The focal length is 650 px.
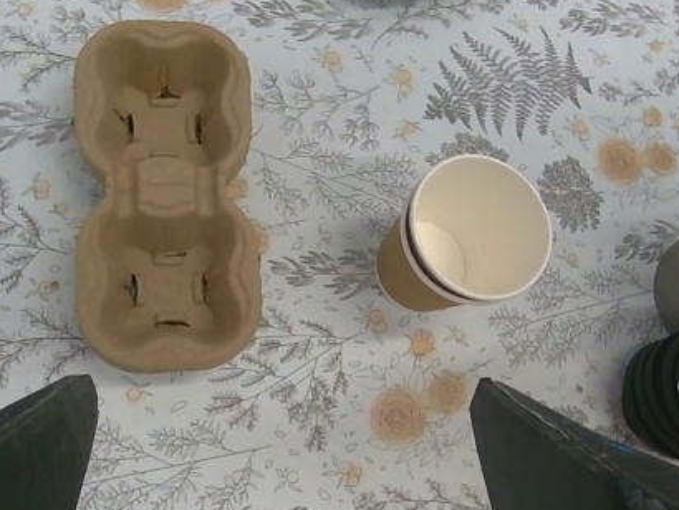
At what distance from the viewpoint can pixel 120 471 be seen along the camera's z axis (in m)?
0.388

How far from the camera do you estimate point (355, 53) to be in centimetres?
52.0

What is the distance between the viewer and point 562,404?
48.3 centimetres

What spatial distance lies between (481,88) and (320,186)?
16.3 centimetres

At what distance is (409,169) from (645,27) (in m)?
0.274

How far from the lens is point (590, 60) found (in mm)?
581

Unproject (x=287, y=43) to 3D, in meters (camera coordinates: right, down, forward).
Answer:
(-0.040, -0.159, 0.506)

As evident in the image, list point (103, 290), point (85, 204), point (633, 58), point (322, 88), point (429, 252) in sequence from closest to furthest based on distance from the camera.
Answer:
point (103, 290), point (85, 204), point (429, 252), point (322, 88), point (633, 58)

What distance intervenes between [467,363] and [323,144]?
191 mm

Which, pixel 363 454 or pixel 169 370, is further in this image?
pixel 363 454

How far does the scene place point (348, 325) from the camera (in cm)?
45.6

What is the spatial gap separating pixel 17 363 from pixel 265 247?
0.180m

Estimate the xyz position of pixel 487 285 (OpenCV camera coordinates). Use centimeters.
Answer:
(9.7, 2.1, 43.7)

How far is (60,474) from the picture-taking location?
0.121m

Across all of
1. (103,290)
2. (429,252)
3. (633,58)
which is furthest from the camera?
(633,58)

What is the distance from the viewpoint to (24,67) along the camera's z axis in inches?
17.54

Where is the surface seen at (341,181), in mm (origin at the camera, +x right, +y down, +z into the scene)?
(1, -53, 486)

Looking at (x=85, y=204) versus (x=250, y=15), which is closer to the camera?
(x=85, y=204)

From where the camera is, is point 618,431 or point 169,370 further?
point 618,431

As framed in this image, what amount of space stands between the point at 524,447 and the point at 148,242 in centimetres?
32.2

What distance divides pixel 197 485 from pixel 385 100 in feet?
1.034

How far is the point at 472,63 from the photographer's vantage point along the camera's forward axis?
54.7cm

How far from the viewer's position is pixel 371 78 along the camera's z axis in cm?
51.7
